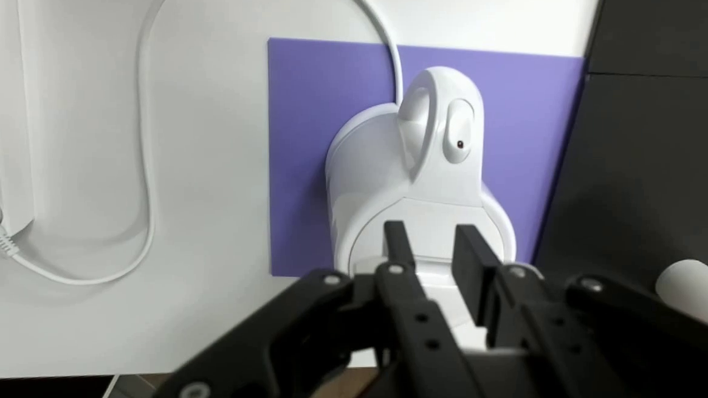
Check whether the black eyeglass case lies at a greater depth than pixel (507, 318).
no black eyeglass case visible

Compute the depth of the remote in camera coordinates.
remote not visible

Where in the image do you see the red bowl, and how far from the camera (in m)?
not in the image

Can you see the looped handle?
yes

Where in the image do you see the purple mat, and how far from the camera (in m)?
(304, 104), 0.426 meters

